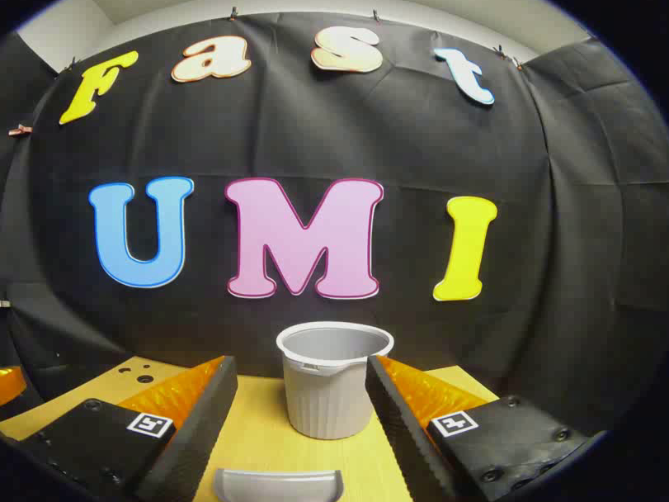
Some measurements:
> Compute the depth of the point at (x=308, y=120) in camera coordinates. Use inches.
Approx. 21.9 inches
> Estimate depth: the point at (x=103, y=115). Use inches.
Approx. 17.5 inches
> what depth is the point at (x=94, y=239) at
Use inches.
Approx. 19.6 inches
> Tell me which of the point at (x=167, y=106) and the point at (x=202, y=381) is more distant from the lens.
The point at (x=167, y=106)
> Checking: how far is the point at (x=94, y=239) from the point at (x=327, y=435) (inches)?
Approx. 31.2 inches
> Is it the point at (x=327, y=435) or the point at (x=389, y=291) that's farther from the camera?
The point at (x=389, y=291)
